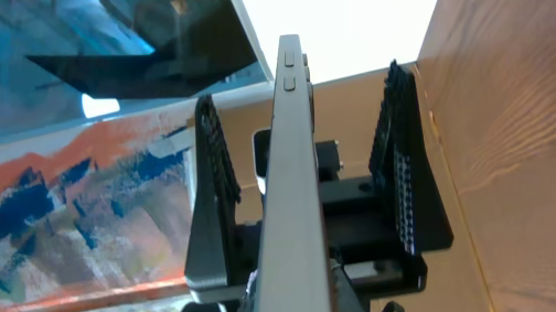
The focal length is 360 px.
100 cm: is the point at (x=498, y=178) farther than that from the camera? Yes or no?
No
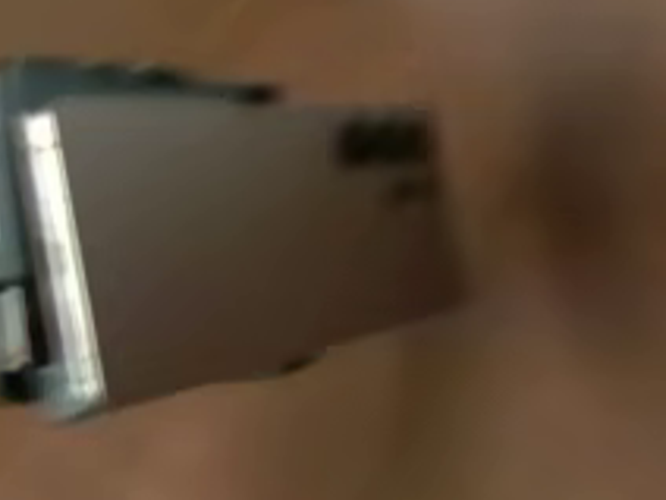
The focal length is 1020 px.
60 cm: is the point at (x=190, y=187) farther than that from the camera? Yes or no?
No
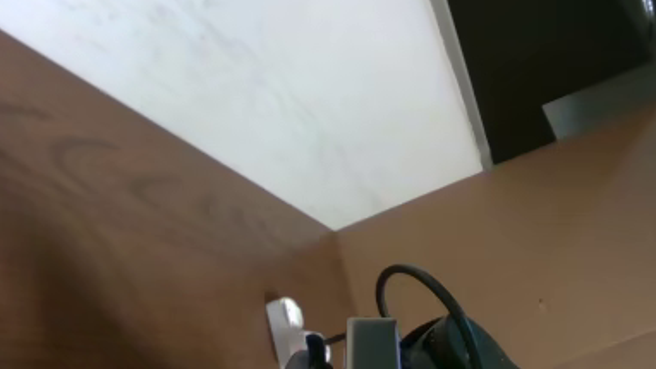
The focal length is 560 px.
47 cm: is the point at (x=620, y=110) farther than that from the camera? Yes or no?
Yes
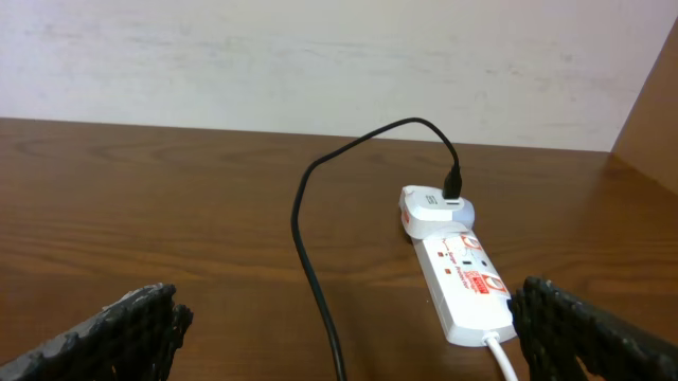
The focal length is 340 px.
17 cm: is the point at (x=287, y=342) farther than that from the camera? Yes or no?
Yes
